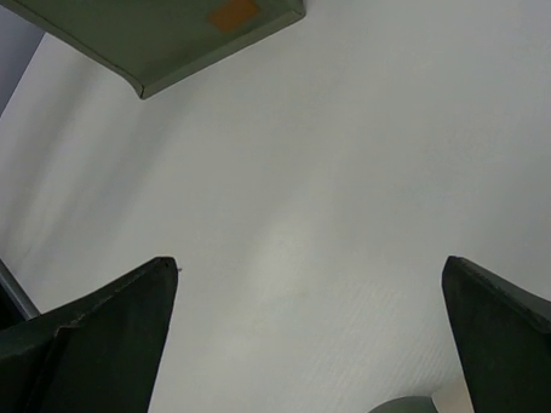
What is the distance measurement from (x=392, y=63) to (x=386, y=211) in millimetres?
138

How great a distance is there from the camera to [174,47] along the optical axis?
554 millimetres

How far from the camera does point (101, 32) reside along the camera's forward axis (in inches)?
21.02

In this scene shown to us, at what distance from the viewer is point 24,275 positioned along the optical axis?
26.27 inches

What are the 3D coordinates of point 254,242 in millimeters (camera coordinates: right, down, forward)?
(-19, 34, 453)

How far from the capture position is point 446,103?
0.379 m

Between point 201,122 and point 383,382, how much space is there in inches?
13.47

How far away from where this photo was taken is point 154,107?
605 millimetres

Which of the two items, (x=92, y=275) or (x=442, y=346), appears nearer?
(x=442, y=346)

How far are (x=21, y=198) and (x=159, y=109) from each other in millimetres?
291

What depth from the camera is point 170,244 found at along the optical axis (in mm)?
520

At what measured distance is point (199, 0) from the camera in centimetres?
48.7

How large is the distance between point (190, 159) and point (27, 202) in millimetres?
327

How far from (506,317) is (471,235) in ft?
0.844

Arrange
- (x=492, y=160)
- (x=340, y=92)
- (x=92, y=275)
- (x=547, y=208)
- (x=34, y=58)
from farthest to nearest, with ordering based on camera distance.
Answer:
1. (x=34, y=58)
2. (x=92, y=275)
3. (x=340, y=92)
4. (x=492, y=160)
5. (x=547, y=208)

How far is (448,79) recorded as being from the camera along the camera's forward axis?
38.3 cm

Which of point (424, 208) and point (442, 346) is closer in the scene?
point (442, 346)

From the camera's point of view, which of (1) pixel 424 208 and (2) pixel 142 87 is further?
(2) pixel 142 87

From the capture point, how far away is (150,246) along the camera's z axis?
0.537m

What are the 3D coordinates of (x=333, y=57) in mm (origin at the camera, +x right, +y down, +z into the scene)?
(57, -146, 461)

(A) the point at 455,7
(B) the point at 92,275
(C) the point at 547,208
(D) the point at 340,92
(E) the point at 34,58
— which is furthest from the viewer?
(E) the point at 34,58

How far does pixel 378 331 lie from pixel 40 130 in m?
0.632

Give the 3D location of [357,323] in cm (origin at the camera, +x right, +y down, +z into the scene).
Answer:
(6.5, 9.3, 37.1)
